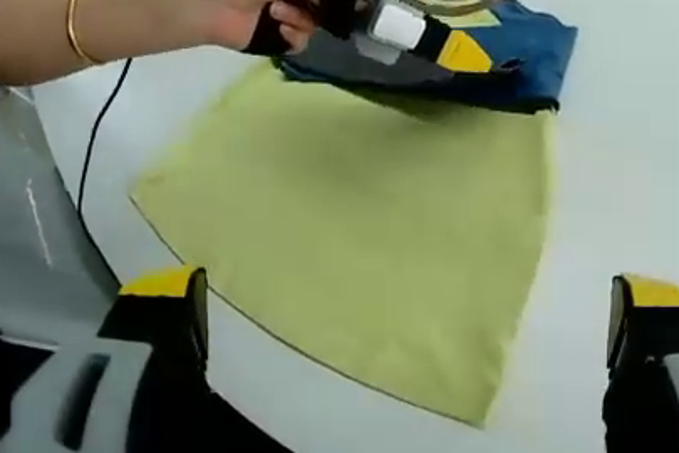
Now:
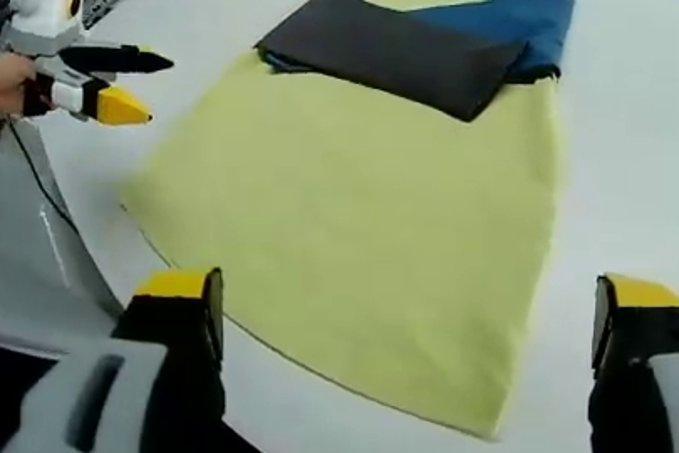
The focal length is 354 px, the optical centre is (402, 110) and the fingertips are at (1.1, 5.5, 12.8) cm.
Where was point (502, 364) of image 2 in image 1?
[493, 364]
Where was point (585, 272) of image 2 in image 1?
[571, 288]
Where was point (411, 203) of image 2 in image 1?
[415, 216]
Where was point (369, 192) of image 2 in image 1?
[377, 203]
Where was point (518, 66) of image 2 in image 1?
[520, 95]
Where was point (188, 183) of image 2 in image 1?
[200, 183]
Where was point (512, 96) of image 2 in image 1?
[513, 124]
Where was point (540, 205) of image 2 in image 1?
[534, 226]
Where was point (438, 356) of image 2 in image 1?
[434, 353]
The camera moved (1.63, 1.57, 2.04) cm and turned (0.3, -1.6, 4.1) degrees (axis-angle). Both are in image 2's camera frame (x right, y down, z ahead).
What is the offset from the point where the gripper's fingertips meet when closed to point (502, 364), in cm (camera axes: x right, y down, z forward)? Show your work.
Match in image 1: (493, 364)
Lens distortion: too large to triangulate
Estimated depth ≈ 12.9 cm
Right of the camera ≈ 4.6 cm
Down from the camera ≈ 11.9 cm
From the fingertips = (right, down, depth) - fingertips = (4.6, 11.9, 12.9) - (1.1, 5.5, 12.8) = (3.5, 6.4, 0.1) cm
Between the fingers? no
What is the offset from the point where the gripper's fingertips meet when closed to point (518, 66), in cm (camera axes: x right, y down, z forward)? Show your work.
Match in image 1: (520, 95)
Lens distortion: small
Corrected for the turn = (520, 95) rotated by (-0.3, 1.6, -4.1) degrees = (530, 88)
Shift in y = 88 - 66 = 22 px
Pixels from centre = 88 - 110 = -22 px
Depth = (focal length · move down - pixels from centre · move ahead) / shift = (354 · 1.57 - (-22) · 2.04) / 22 = (555.78 - (-44.88)) / 22 = 600.66 / 22 = 27.3 cm
Right of the camera ≈ 9.4 cm
Down from the camera ≈ -3.6 cm
From the fingertips = (right, down, depth) - fingertips = (9.4, -3.6, 27.3) - (1.1, 5.5, 12.8) = (8.3, -9.1, 14.5) cm
Between the fingers? no
